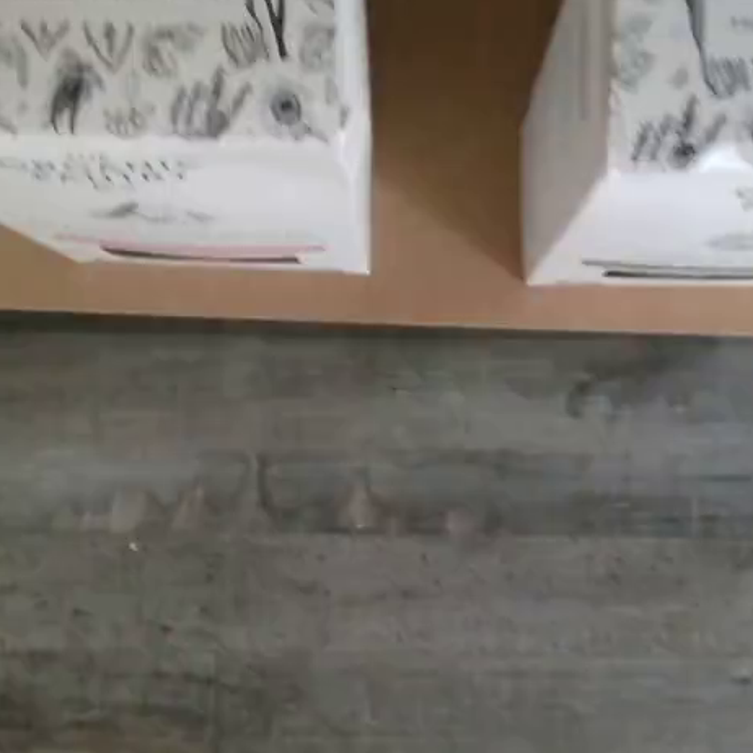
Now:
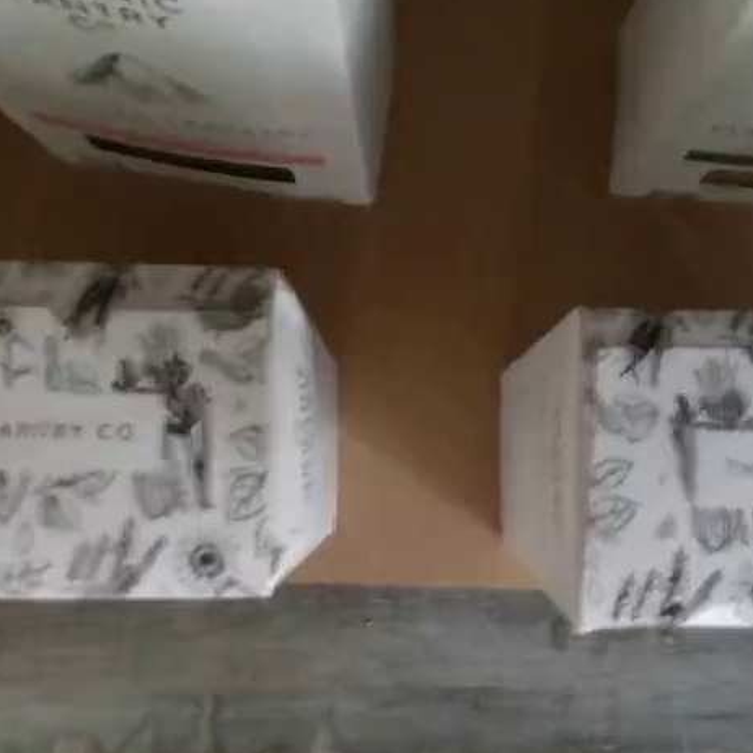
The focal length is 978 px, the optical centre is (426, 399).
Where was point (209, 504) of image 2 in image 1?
[287, 55]
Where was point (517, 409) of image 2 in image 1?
[543, 118]
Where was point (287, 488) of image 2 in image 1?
[351, 59]
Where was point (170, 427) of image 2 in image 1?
out of view
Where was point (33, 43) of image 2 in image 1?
out of view
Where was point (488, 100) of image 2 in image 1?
out of view
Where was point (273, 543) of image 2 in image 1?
[341, 99]
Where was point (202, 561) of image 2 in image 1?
[282, 108]
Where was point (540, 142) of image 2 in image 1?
out of view
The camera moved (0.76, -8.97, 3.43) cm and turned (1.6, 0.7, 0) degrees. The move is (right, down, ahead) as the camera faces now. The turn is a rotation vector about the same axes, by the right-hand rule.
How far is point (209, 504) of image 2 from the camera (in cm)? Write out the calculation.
In image 1: (287, 55)
Lens distortion: small
Without the rotation = (287, 55) rotated by (-1.6, -0.7, 0) degrees = (276, 85)
Parallax in y = 85 - 504 = -419 px
Pixels from centre = 85 - 399 = -314 px
Depth = (focal length * move down - pixels from centre * move ahead) / parallax = (978 * (-8.97) - (-314) * 3.43) / (-419) = (-8772.66 - (-1077.02)) / (-419) = -7695.64 / (-419) = 18.4 cm
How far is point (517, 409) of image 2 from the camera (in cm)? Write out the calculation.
In image 1: (543, 118)
Lens distortion: small
Without the rotation = (543, 118) rotated by (-1.6, -0.7, 0) degrees = (530, 148)
Parallax in y = 148 - 409 = -261 px
Pixels from centre = 148 - 399 = -251 px
Depth = (focal length * move down - pixels from centre * move ahead) / parallax = (978 * (-8.97) - (-251) * 3.43) / (-261) = (-8772.66 - (-860.93)) / (-261) = -7911.73 / (-261) = 30.3 cm
